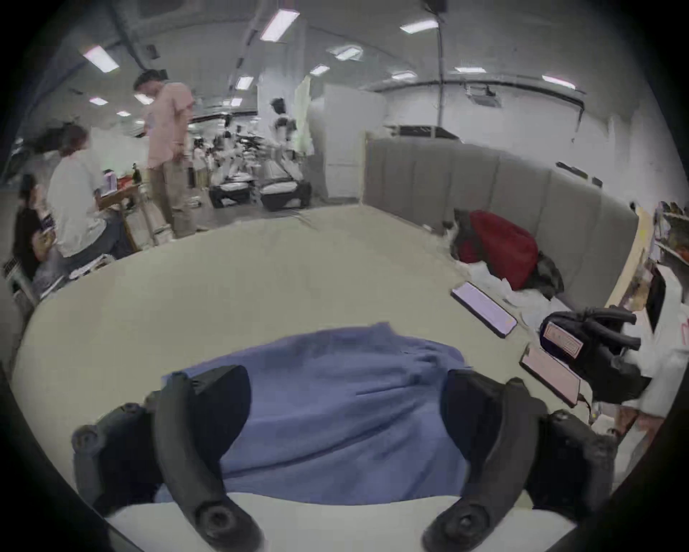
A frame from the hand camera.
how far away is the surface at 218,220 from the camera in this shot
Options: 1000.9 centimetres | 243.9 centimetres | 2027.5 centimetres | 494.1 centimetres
243.9 centimetres
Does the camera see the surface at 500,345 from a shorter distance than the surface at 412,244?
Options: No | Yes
Yes
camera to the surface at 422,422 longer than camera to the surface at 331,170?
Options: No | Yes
No
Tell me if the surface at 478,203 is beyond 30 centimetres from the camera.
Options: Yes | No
Yes
